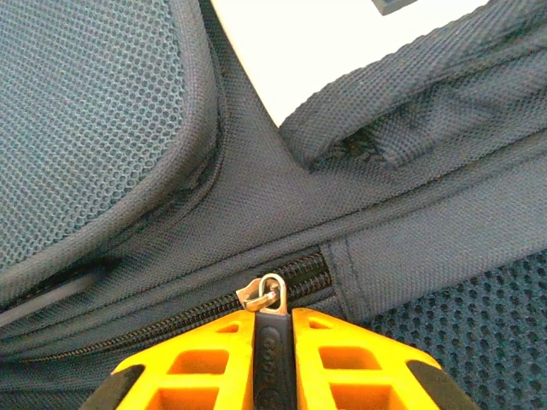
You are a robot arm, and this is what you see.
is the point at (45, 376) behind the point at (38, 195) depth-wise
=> Yep
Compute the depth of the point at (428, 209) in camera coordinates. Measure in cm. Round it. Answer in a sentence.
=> From the viewpoint of this photo, the point at (428, 209) is 9 cm away.
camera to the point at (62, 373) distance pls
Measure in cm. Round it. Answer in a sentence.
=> The point at (62, 373) appears at a camera distance of 11 cm.
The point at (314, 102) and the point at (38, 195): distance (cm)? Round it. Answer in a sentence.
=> The point at (314, 102) and the point at (38, 195) are 7 cm apart.
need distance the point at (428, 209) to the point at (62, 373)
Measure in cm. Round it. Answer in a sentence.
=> distance from the point at (428, 209) to the point at (62, 373) is roughly 13 cm
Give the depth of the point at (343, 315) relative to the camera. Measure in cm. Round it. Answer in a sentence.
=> The distance between the lens and the point at (343, 315) is 9 cm.
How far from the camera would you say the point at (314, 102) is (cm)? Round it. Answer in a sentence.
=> In camera coordinates, the point at (314, 102) has a depth of 8 cm.
